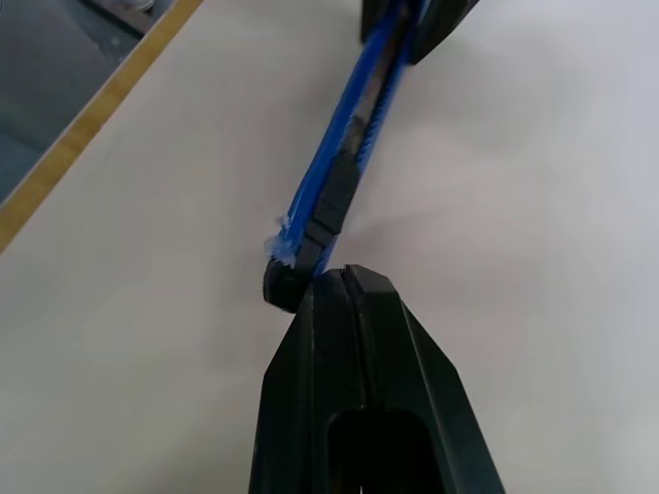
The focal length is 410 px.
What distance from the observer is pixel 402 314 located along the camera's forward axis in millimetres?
72

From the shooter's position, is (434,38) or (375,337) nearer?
(375,337)

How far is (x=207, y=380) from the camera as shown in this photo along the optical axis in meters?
0.091

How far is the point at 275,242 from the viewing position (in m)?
0.091

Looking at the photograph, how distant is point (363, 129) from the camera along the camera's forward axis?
10.5cm

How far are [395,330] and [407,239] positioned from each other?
0.047 m

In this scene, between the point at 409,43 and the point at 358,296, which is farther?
the point at 409,43

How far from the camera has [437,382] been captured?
6.3 centimetres

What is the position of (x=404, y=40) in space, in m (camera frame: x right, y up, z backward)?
(0.024, 0.060, -0.117)

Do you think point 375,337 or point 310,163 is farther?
point 310,163

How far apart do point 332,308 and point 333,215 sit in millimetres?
27

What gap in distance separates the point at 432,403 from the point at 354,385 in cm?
1.2

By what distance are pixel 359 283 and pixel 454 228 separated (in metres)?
0.049

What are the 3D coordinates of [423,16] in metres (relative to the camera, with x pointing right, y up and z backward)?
(0.030, 0.068, -0.118)

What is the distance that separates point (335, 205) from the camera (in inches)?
3.72

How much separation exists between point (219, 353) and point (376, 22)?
0.101m

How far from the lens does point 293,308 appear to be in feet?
0.304

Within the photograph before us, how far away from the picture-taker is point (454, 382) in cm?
6.4

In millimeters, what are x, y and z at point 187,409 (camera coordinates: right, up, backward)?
(-30, -36, -90)

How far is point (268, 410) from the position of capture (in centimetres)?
6.0

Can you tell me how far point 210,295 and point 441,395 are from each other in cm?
5.7
